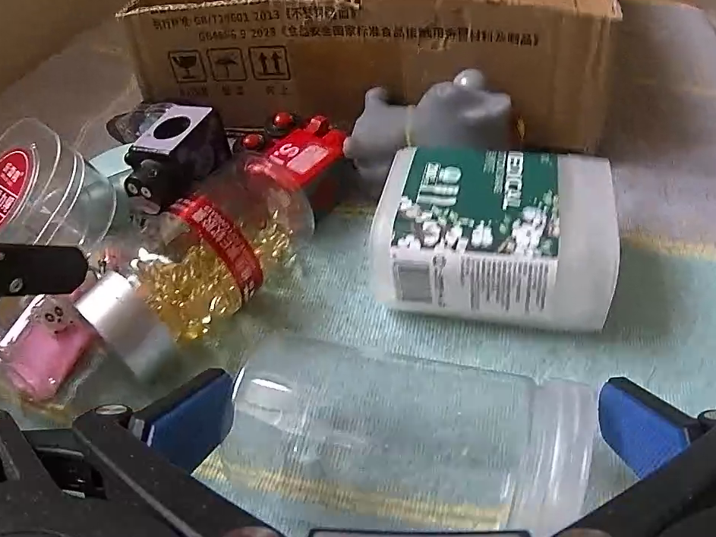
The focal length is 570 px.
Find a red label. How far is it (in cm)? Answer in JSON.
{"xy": [225, 238], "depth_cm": 18.6}
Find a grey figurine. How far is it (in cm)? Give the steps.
Location: (452, 115)
Edge pixels: (345, 153), (506, 94)
Span in the image = sqrt((506 - 345)^2 + (153 - 94)^2) = 171 px
Actual span ≈ 7.1 cm
Depth = focal length * actual span / span in the image = 570 * 7.1 / 171 = 23.7 cm
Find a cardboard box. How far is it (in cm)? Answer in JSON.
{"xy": [317, 8], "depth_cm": 23.3}
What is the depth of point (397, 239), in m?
0.183
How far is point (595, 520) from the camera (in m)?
0.061
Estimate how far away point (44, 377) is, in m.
0.172
